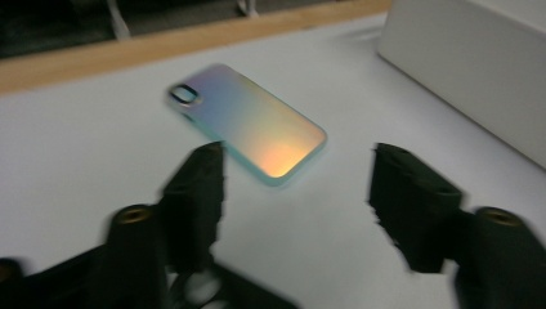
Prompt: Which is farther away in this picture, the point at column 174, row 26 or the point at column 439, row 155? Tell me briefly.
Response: The point at column 174, row 26, I'd say.

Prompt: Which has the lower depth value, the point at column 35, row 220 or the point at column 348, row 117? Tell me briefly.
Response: The point at column 35, row 220, I think.

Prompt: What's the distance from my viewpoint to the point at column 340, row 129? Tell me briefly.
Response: Around 26.1 centimeters.

